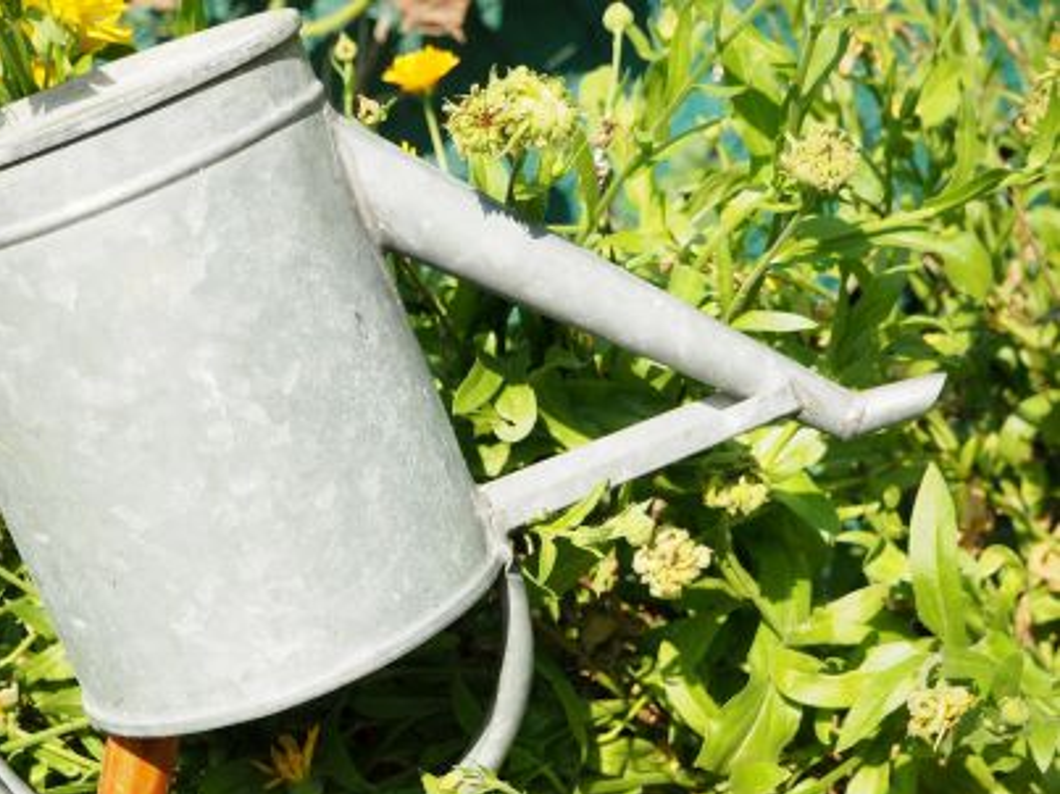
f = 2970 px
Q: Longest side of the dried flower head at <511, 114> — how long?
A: 3.1 cm
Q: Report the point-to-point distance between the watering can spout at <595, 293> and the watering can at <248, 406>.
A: 9.9 cm
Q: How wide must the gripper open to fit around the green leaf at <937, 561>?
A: 1.3 cm
